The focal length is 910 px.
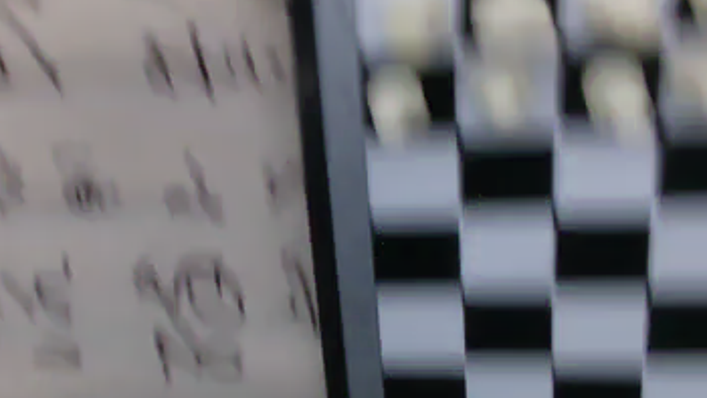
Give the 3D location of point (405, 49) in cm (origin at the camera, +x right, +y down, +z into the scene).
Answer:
(1.2, -3.5, 21.8)

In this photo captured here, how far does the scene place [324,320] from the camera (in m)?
0.251

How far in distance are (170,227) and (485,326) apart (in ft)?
0.302

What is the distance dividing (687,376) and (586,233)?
0.161 feet

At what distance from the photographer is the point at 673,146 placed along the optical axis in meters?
0.221

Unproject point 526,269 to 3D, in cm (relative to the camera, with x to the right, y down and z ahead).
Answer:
(4.4, 1.8, 23.8)

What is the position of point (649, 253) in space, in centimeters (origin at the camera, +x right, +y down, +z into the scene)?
(7.2, 1.4, 23.3)

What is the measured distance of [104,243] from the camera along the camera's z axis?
0.866 feet

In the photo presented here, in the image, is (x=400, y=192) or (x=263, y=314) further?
(x=263, y=314)

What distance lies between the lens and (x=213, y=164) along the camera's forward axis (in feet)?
0.818

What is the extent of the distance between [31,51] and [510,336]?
0.490ft

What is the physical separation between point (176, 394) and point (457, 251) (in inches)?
4.14

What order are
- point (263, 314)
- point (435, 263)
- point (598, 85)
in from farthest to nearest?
1. point (263, 314)
2. point (435, 263)
3. point (598, 85)

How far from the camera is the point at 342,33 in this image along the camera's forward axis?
0.715 ft

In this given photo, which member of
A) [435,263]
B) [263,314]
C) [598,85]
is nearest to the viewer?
[598,85]

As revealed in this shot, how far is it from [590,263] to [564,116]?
4.0 cm

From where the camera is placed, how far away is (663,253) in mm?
232

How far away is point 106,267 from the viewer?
26.7 centimetres

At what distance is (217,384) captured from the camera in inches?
11.00

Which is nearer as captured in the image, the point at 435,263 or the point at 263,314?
the point at 435,263

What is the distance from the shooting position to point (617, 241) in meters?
0.232

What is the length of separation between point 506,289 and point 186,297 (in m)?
0.093

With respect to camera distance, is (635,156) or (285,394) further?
(285,394)
